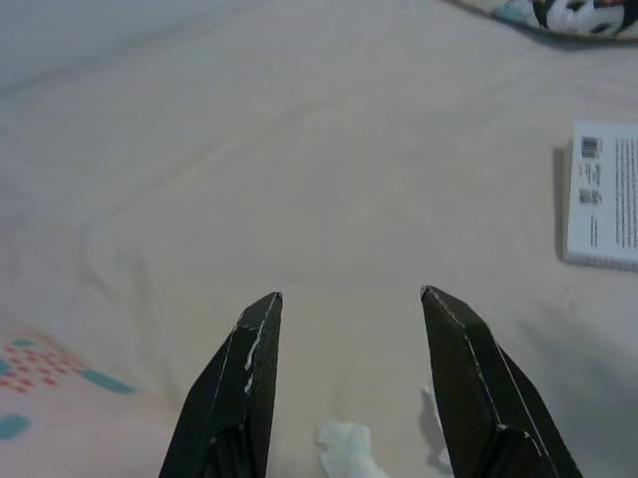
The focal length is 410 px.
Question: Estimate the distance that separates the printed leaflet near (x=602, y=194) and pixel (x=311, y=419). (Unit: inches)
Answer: 11.5 in

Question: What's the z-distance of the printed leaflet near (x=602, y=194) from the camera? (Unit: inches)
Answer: 13.1 in

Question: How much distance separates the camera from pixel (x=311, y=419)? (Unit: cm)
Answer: 27.8 cm

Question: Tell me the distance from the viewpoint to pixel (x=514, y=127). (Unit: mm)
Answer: 423 mm

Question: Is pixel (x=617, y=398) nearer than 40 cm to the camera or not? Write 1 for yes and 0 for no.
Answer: 1

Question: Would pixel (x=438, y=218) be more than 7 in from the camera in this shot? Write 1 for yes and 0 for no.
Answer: 1

